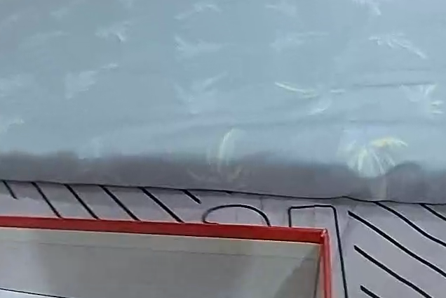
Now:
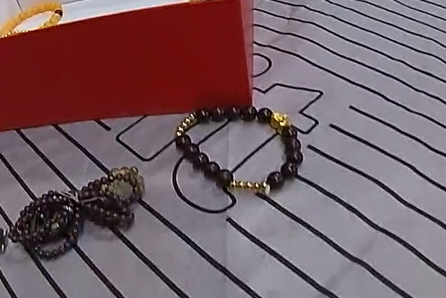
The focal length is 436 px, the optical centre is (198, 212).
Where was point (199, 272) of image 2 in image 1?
out of view
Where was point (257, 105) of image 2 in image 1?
out of view
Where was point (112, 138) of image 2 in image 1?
out of view
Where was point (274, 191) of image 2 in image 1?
out of view
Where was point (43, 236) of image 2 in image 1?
out of view
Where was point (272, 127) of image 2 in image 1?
out of view
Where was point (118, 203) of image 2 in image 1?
out of view
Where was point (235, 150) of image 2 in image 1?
out of view
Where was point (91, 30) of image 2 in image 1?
out of view
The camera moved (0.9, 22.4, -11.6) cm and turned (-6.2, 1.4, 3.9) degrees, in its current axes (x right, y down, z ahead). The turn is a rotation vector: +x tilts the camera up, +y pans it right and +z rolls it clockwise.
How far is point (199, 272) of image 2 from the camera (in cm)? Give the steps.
Match in image 1: out of view, so can't triangulate
Depth by eye ≈ 17.6 cm
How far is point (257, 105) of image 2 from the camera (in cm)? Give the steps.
Match in image 1: out of view, so can't triangulate
Depth by eye ≈ 22.8 cm
